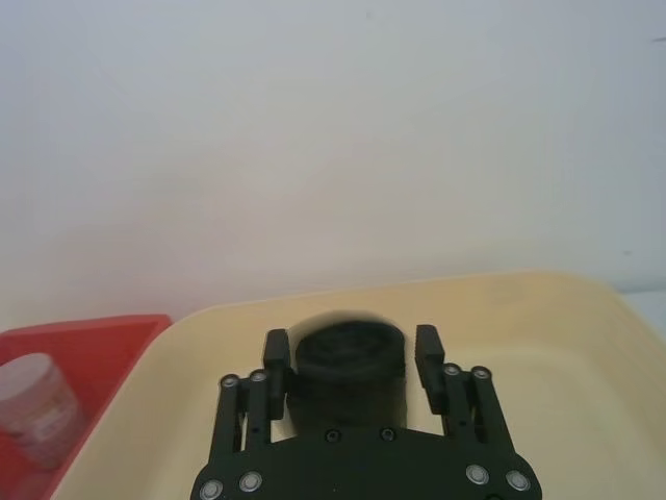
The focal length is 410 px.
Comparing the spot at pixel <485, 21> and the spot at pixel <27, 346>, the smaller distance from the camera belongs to the spot at pixel <485, 21>.
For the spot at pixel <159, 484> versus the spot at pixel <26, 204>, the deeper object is the spot at pixel <26, 204>.
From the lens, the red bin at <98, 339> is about 37 centimetres away.
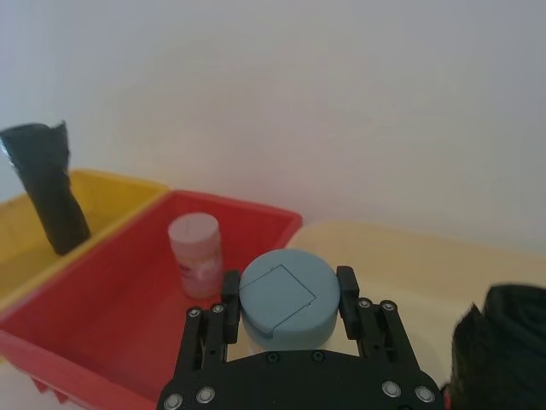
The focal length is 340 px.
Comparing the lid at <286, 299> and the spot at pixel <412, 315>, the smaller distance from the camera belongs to the lid at <286, 299>.
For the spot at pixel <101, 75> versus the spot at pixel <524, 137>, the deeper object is the spot at pixel <101, 75>.
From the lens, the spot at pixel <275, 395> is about 10 centimetres away.
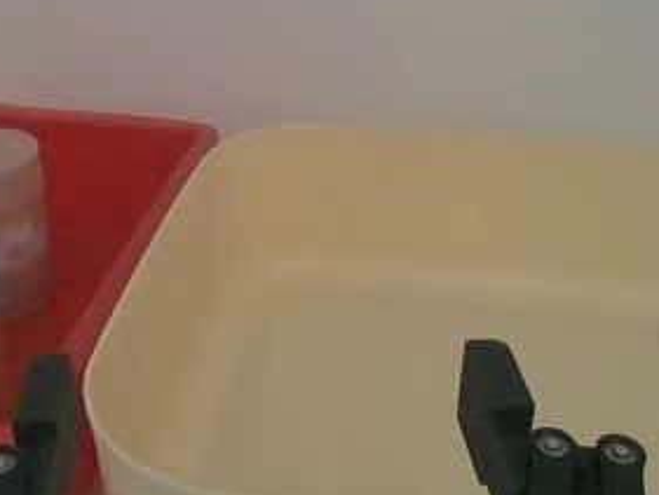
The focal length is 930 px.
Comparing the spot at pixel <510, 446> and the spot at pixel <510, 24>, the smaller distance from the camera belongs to the spot at pixel <510, 446>.
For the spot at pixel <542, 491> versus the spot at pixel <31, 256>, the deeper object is the spot at pixel <31, 256>.
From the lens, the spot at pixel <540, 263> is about 46 centimetres away.
